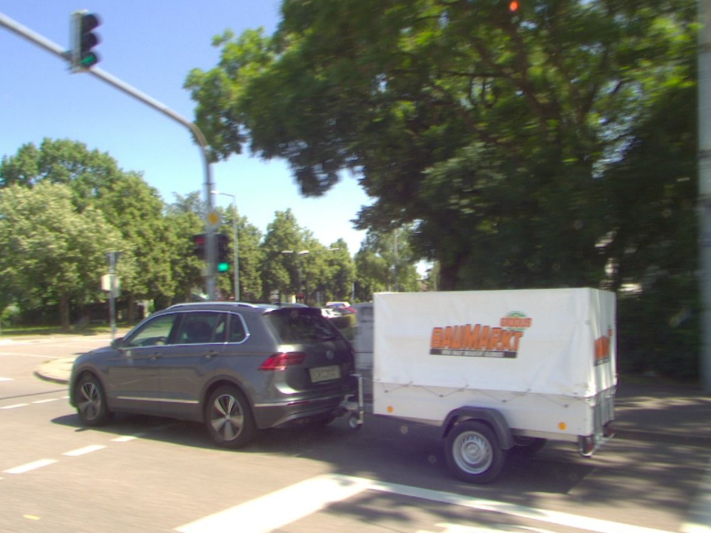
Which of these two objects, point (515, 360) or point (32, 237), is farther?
point (32, 237)

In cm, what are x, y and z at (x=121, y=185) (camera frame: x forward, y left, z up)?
(5977, 2316, 765)

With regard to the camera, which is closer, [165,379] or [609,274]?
[165,379]

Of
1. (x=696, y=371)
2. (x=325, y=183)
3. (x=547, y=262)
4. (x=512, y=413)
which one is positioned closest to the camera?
(x=512, y=413)

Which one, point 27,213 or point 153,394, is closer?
point 153,394

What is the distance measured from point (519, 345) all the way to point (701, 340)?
6.27m

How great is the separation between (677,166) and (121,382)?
9492 mm

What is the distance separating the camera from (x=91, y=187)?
2663 inches

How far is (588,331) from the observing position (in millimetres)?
4909

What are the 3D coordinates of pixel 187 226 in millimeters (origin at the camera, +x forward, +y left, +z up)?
(66400, 18613, 4119)

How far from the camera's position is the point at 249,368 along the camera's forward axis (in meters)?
6.44

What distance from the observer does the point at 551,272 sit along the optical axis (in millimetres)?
11667

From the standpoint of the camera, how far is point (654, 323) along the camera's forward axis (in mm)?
10509

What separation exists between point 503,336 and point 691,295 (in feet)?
23.0

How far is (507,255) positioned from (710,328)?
3.95 metres

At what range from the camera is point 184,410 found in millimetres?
7038

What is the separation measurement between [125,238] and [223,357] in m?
53.0

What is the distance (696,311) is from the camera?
9.87m

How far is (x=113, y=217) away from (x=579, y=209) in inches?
2119

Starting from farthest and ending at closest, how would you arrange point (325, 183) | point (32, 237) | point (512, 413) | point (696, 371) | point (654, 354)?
point (32, 237)
point (325, 183)
point (654, 354)
point (696, 371)
point (512, 413)

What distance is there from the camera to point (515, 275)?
12.2m

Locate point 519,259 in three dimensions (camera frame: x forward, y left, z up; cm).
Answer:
(1202, -328, 12)

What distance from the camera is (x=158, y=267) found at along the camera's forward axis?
58.4m
